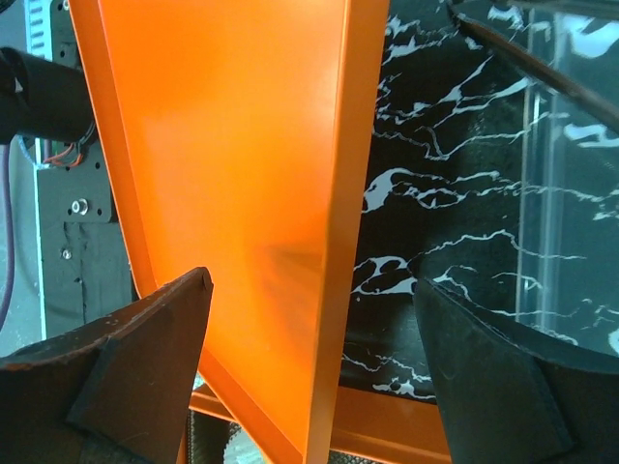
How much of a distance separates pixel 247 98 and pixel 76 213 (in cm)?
27.7

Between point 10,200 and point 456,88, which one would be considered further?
point 10,200

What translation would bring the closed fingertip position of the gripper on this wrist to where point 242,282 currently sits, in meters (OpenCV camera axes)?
(-0.034, 0.004, 0.043)

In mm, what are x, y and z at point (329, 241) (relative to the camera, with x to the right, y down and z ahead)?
(5, 2, 112)

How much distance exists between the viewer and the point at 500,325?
92 mm

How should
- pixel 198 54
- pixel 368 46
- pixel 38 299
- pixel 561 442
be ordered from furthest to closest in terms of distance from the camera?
pixel 38 299
pixel 198 54
pixel 368 46
pixel 561 442

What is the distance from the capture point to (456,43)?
21.5 cm

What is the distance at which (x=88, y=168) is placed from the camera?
336 millimetres

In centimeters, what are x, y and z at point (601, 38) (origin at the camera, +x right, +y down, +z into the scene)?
(14.5, -10.0, 18.9)

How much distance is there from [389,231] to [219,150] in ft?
0.383

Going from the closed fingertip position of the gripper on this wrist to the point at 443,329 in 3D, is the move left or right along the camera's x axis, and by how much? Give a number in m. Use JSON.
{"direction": "right", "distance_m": 0.041}

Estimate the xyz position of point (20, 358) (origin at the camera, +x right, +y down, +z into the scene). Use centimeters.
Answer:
(-5.4, 2.3, 6.9)

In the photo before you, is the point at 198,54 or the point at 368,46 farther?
the point at 198,54

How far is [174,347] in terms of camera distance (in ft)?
0.367

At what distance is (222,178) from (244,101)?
4.2 cm

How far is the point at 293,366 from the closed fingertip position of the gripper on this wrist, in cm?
4.8

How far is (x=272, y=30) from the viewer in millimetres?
128

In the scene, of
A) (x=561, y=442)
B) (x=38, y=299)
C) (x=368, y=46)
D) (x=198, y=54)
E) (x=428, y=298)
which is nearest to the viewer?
(x=561, y=442)

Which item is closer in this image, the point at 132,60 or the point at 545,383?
the point at 545,383

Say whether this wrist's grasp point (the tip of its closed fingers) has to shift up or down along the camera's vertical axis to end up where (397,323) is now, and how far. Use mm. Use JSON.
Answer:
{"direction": "down", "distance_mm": 36}

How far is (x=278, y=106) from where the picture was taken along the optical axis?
0.137 m

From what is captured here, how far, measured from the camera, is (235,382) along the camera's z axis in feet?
0.755

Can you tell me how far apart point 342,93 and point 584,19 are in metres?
0.178

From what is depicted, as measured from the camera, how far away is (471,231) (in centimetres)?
21.9

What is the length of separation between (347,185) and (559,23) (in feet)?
0.576

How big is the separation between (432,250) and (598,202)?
3.43 inches

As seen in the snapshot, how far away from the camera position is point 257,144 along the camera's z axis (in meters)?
0.152
